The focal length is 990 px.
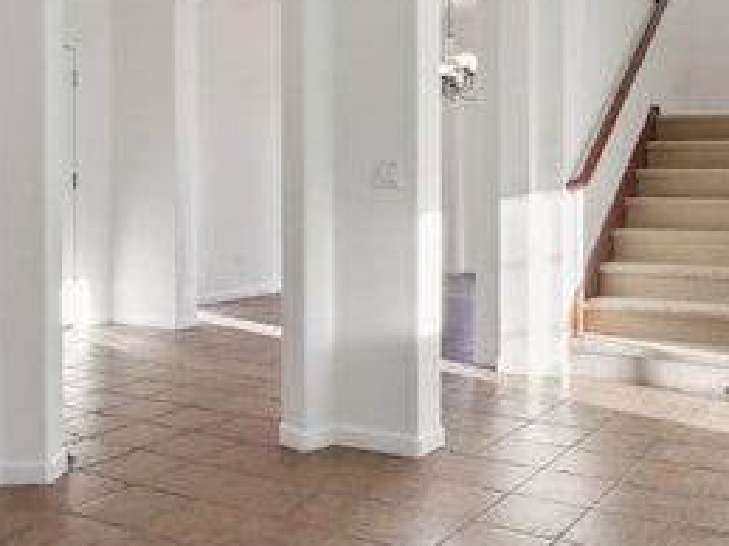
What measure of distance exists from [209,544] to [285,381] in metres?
1.17

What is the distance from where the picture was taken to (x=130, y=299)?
7490 millimetres

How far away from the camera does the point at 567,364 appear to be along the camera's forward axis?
18.7 ft

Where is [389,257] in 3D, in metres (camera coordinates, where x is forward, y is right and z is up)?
(4.22, 0.11, 0.07)

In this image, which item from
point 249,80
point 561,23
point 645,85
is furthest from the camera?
point 249,80

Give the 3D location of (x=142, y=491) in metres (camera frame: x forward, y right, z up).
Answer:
(3.80, -0.82, -0.80)

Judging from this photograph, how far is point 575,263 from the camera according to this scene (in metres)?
5.72

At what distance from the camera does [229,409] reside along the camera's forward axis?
4.98 meters

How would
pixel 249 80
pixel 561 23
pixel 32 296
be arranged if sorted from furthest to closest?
pixel 249 80 → pixel 561 23 → pixel 32 296

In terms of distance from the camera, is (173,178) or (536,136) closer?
(536,136)

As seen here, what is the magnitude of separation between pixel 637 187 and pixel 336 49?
3.03m

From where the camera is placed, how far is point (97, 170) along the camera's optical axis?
7.42 metres

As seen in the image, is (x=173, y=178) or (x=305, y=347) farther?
(x=173, y=178)

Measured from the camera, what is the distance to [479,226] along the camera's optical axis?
5849mm

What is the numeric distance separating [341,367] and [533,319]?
1.69 metres

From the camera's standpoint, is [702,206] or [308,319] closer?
[308,319]

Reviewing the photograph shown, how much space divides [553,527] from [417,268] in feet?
4.10

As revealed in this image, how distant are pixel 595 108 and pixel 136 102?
3371 mm

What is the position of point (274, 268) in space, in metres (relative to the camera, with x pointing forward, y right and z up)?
(9.21, -0.82, 0.06)

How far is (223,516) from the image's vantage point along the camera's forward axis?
11.6 ft

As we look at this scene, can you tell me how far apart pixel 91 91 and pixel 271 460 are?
13.7ft

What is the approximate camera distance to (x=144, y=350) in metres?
6.49

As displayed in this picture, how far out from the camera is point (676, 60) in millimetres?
7675
